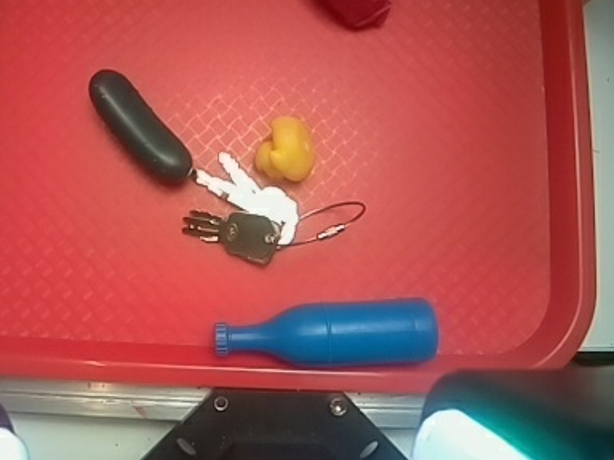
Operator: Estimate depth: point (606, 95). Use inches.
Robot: I'd estimate 13.7 in.
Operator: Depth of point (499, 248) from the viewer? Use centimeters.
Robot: I'd estimate 31.9 cm.
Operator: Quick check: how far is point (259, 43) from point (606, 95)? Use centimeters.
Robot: roughly 21.7 cm
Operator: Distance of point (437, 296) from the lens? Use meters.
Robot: 0.309 m or so.
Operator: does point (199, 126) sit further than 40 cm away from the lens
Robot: no
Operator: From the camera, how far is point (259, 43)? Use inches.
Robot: It's about 12.0 in away.
